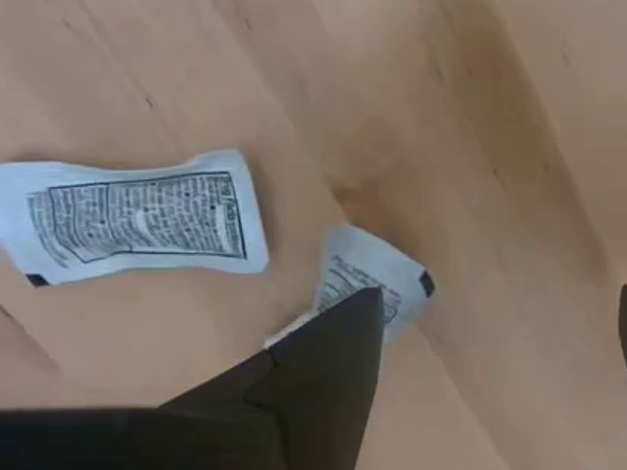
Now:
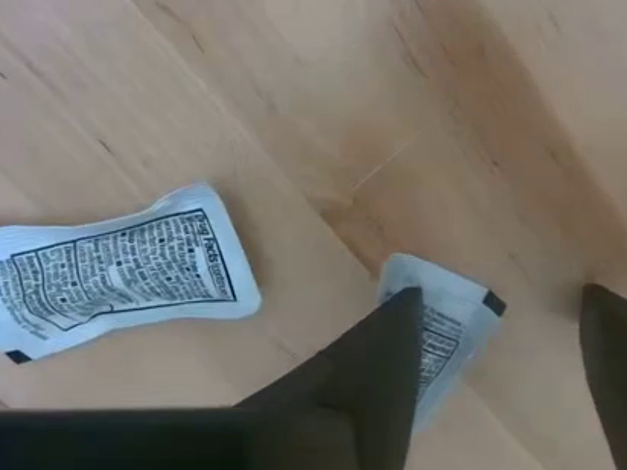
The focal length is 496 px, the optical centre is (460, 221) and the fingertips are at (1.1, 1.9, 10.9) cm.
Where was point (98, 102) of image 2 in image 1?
[150, 64]
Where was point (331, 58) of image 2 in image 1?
[360, 50]
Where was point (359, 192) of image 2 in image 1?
[368, 177]
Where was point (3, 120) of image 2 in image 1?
[62, 67]
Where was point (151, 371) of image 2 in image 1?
[156, 310]
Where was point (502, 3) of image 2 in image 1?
[518, 25]
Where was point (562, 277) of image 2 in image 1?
[538, 275]
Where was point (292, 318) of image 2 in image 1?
[292, 281]
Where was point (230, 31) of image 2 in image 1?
[278, 16]
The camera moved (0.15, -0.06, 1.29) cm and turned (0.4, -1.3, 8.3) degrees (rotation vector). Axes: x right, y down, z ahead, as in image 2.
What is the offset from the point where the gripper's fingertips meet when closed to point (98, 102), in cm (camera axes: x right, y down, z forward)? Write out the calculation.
Same point in image 1: (150, 64)
Lens distortion: small
Corrected for the turn = (150, 64) rotated by (-0.4, 1.3, -8.3) degrees = (147, 115)
Shift in x = 147 − 98 = 49 px
Pixels from centre = 147 − 460 = -313 px
Depth = (focal length × move right − pixels from centre × move ahead) ÷ shift = (496 × 0.15 − (-313) × 1.29) ÷ 49 = (74.4 − (-403.77)) ÷ 49 = 478.17 ÷ 49 = 9.8 cm
Right of the camera = (x − centre x) × depth ÷ focal length = (98 − 460) × 9.8 ÷ 496 = -7.2 cm
Down from the camera = (y − centre y) × depth ÷ focal length = (102 − 221) × 9.8 ÷ 496 = -2.4 cm
Offset = (right, down, depth) − fingertips = (-7.2, -2.4, 9.8) − (1.1, 1.9, 10.9) = (-8.3, -4.3, -1.1) cm
Between the fingers? no
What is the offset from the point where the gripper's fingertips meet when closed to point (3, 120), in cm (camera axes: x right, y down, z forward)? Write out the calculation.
Same point in image 1: (62, 67)
Lens distortion: small
Corrected for the turn = (62, 67) rotated by (-0.4, 1.3, -8.3) degrees = (63, 131)
Shift in x = 63 − 3 = 60 px
Pixels from centre = 63 − 460 = -397 px
Depth = (focal length × move right − pixels from centre × move ahead) ÷ shift = (496 × 0.15 − (-397) × 1.29) ÷ 60 = (74.4 − (-512.13)) ÷ 60 = 586.53 ÷ 60 = 9.8 cm
Right of the camera = (x − centre x) × depth ÷ focal length = (3 − 460) × 9.8 ÷ 496 = -9.0 cm
Down from the camera = (y − centre y) × depth ÷ focal length = (120 − 221) × 9.8 ÷ 496 = -2.0 cm
Offset = (right, down, depth) − fingertips = (-9.0, -2.0, 9.8) − (1.1, 1.9, 10.9) = (-10.1, -3.9, -1.1) cm
Between the fingers? no
